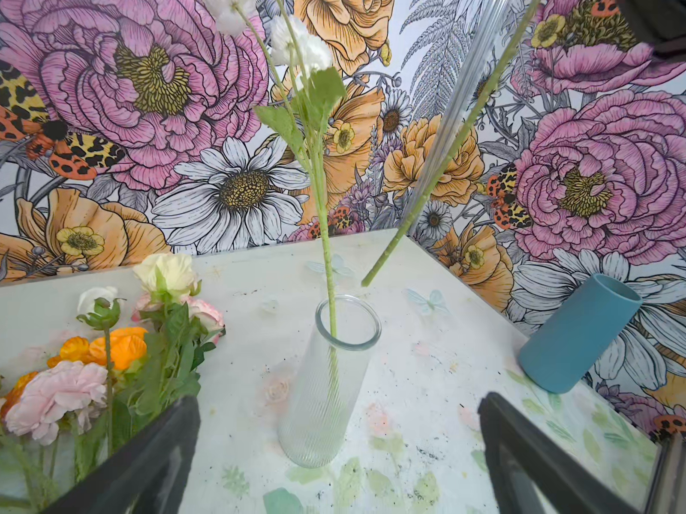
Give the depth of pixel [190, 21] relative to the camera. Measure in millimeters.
413
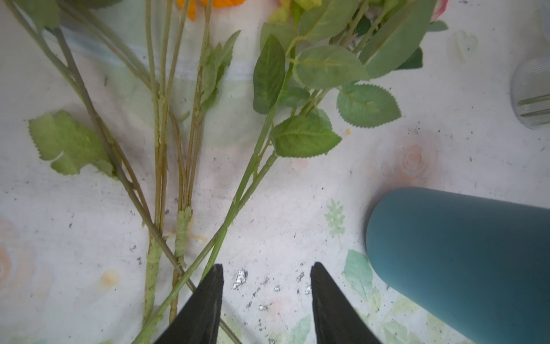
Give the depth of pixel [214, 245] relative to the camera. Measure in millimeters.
146
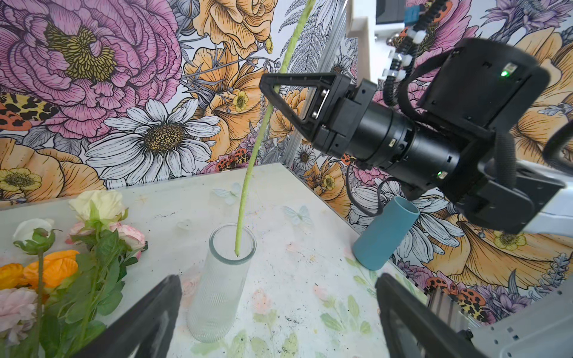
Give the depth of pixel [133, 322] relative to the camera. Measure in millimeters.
65
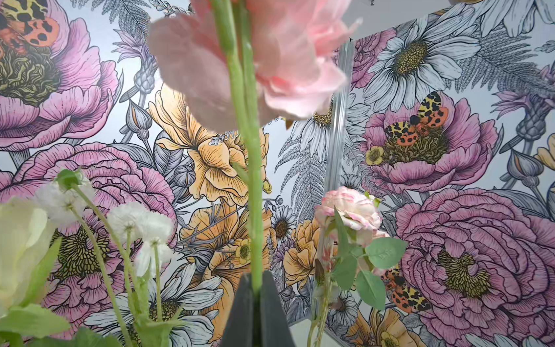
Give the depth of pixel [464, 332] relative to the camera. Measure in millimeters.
586
